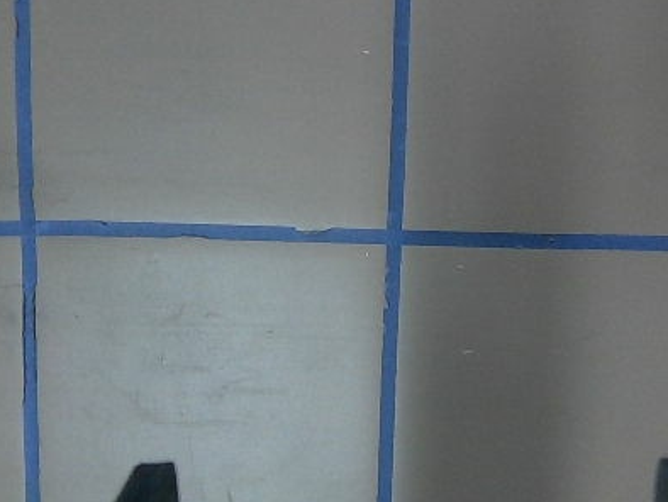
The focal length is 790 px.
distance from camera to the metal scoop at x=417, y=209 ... No metal scoop in this image
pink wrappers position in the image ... Not in view
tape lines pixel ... x=394, y=238
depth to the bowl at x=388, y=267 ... Bowl not visible
